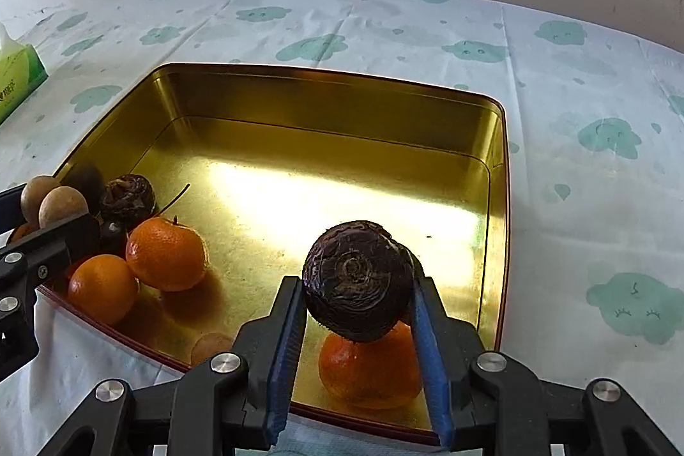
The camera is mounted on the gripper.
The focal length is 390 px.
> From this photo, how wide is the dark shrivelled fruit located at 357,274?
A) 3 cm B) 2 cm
A
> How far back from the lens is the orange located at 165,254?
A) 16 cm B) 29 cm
A
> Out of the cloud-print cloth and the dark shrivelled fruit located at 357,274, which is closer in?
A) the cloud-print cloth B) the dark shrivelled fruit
B
